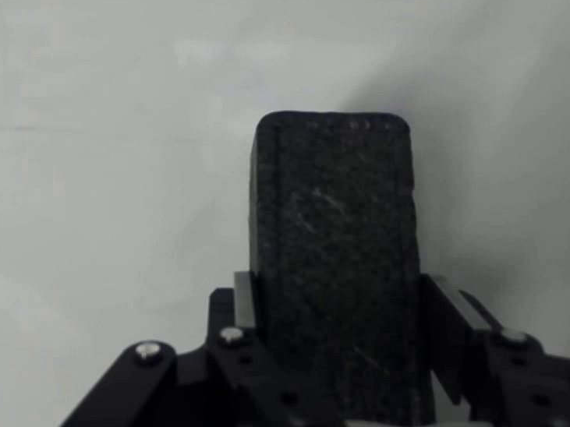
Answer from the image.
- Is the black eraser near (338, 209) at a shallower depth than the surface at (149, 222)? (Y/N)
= Y.
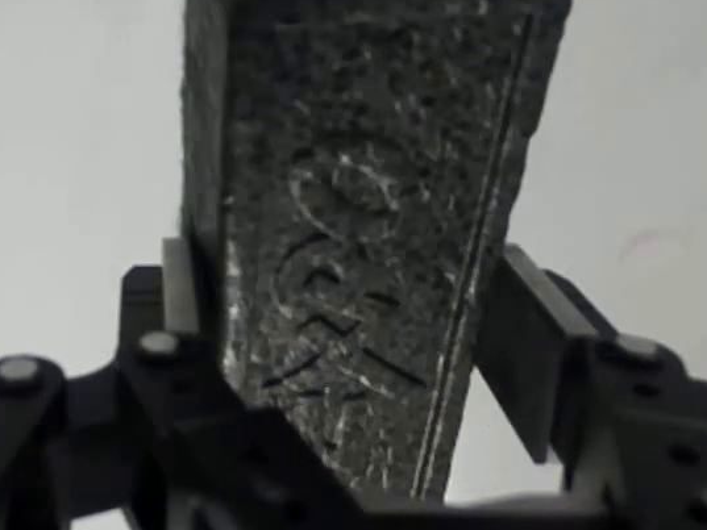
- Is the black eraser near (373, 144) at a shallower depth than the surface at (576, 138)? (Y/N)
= Y.
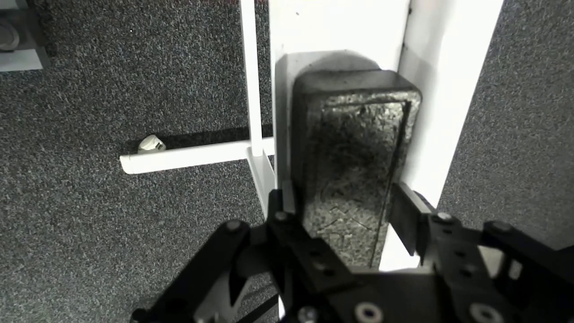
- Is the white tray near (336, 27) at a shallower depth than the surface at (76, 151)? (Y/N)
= Y.
